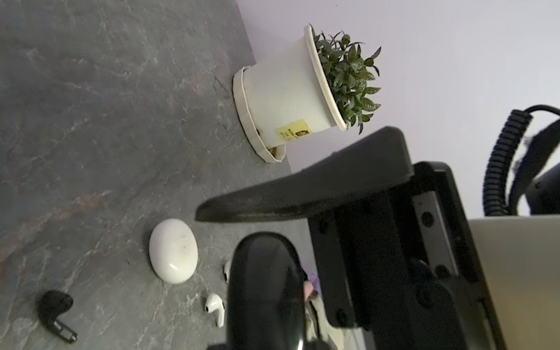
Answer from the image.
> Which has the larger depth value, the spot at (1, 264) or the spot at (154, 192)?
the spot at (154, 192)
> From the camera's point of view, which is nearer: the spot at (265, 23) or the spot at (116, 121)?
the spot at (116, 121)
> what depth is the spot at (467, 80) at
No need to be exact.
700 millimeters
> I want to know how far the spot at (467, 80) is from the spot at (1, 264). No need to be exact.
757 millimeters
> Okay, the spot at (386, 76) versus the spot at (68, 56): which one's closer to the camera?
the spot at (68, 56)
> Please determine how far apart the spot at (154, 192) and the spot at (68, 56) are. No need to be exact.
121 millimeters
